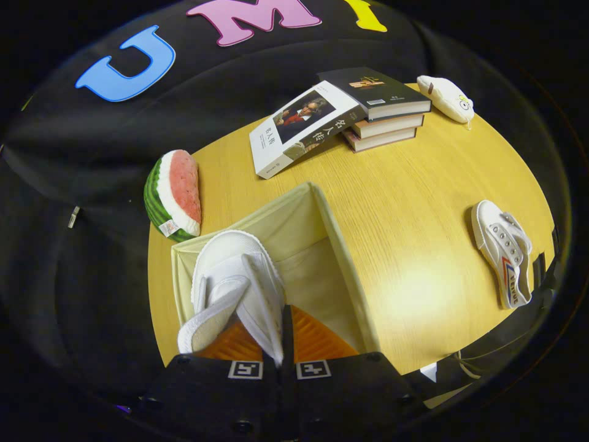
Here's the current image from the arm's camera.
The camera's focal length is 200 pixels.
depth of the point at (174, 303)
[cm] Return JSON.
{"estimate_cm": 40.5}
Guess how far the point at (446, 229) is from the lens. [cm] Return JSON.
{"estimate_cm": 28.4}
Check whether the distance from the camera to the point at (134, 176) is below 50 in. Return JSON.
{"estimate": true}
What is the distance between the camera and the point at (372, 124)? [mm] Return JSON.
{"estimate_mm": 325}
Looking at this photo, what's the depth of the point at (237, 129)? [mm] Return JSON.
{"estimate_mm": 626}
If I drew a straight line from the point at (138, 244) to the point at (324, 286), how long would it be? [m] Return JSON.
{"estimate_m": 0.806}
